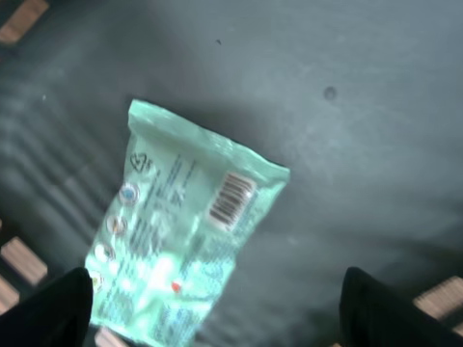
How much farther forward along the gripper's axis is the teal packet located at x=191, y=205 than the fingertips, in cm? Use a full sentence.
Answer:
In the pointing direction, the distance still to close between the jaws and the teal packet located at x=191, y=205 is 7 centimetres.
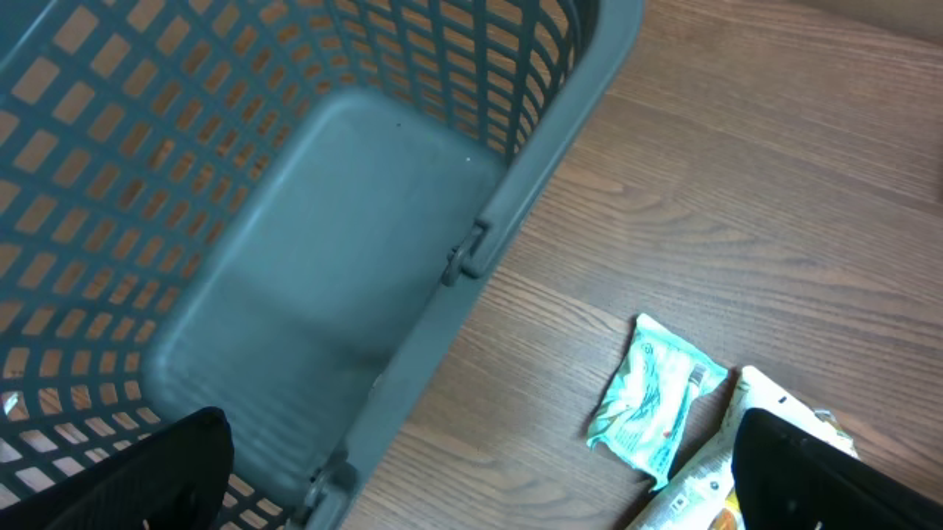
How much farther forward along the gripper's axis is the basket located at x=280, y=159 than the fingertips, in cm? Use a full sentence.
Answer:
In the pointing direction, the distance still to close between the jaws and the basket located at x=280, y=159 is 40 centimetres.
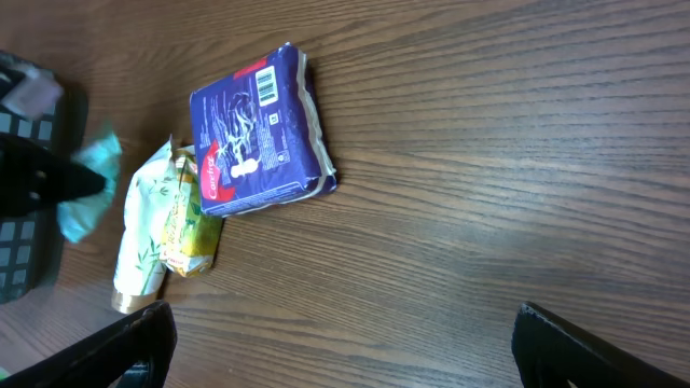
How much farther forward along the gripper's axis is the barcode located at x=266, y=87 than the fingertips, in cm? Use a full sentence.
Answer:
In the pointing direction, the distance still to close between the jaws and the barcode located at x=266, y=87 is 23 centimetres.
